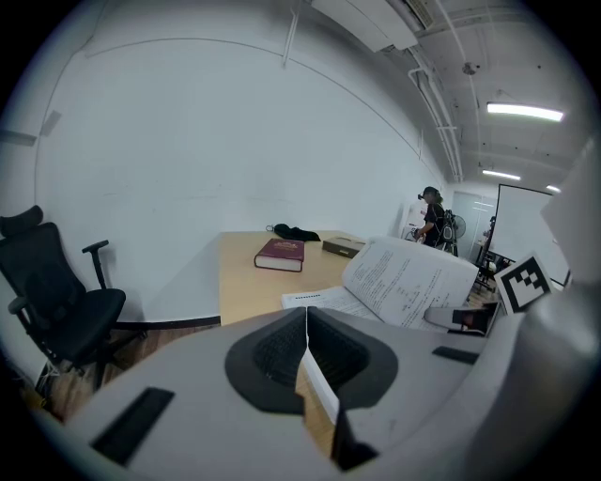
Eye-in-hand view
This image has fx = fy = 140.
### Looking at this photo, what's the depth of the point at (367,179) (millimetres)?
About 1346 millimeters from the camera.

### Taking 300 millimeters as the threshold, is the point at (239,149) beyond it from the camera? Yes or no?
Yes

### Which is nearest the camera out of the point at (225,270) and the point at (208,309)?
the point at (225,270)

